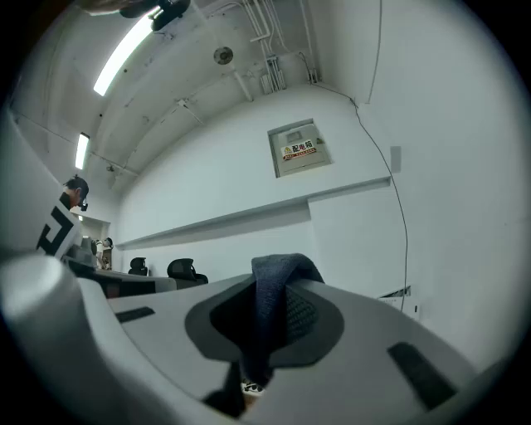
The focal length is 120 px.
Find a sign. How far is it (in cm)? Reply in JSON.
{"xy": [297, 149], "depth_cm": 101.0}
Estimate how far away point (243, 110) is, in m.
1.33
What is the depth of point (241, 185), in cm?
103.2
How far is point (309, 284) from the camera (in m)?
0.08
